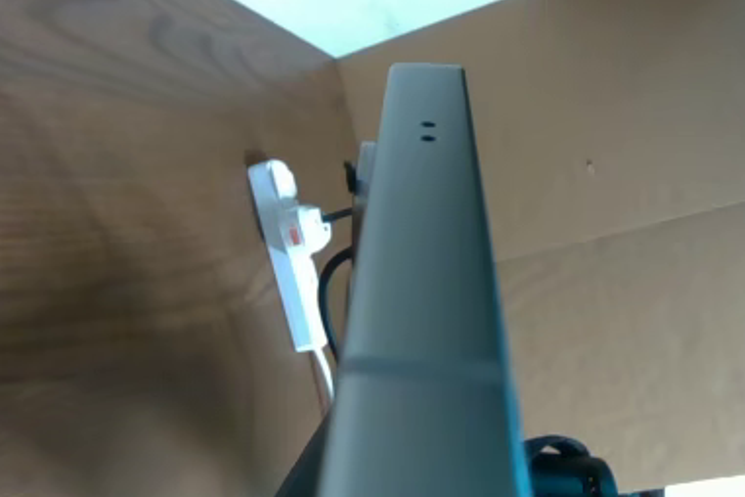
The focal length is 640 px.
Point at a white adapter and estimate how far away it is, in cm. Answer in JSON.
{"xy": [296, 229], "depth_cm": 65.2}
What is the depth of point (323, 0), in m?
0.841
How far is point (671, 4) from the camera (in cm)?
93.9
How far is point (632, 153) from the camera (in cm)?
96.2
